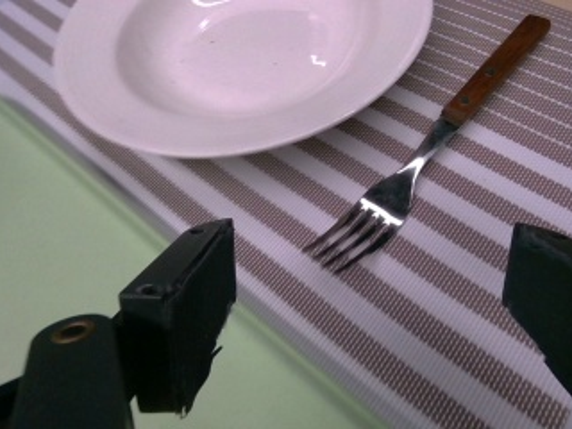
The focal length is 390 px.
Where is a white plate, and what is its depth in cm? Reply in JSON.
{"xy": [197, 77], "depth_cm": 23.2}
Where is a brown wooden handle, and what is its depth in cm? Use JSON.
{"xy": [531, 31], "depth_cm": 22.6}
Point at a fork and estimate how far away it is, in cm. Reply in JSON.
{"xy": [370, 222], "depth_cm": 18.4}
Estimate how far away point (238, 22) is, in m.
0.253
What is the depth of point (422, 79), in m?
0.226
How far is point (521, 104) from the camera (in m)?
0.210
